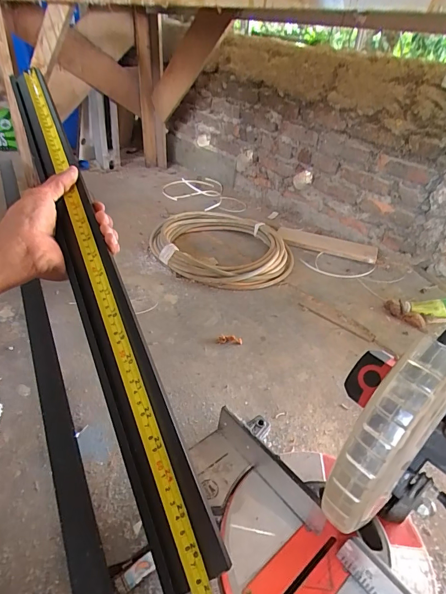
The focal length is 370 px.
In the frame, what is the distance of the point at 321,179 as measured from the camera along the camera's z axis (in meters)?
1.315

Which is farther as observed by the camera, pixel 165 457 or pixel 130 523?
pixel 130 523

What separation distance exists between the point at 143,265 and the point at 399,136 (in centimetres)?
83.9

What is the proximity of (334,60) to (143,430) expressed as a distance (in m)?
1.335

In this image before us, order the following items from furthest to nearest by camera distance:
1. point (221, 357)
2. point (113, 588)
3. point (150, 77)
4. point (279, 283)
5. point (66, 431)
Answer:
point (150, 77), point (279, 283), point (221, 357), point (66, 431), point (113, 588)

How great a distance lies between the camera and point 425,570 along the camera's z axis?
463mm

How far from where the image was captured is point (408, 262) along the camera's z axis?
1.216 meters

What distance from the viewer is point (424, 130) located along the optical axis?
103.9cm

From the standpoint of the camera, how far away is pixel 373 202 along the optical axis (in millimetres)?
1221

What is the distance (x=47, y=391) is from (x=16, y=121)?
1.205m

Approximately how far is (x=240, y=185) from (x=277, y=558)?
1.418m

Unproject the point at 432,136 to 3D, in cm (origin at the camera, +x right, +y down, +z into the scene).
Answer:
(59.4, -45.5, 104.5)

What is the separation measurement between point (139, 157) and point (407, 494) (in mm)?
1862

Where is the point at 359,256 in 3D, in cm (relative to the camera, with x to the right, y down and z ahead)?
(44.8, -13.3, 121.1)

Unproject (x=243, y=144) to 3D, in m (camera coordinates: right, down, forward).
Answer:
(0.082, -0.609, 1.470)

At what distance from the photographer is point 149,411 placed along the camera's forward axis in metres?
0.303

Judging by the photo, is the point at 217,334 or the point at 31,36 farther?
the point at 31,36

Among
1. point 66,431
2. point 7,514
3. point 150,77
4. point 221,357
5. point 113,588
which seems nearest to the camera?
point 113,588

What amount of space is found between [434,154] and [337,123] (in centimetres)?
31.3

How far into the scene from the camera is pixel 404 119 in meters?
1.058

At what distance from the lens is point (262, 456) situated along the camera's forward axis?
1.819 feet

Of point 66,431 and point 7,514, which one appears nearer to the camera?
point 7,514

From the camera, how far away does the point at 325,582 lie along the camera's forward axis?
0.444 m
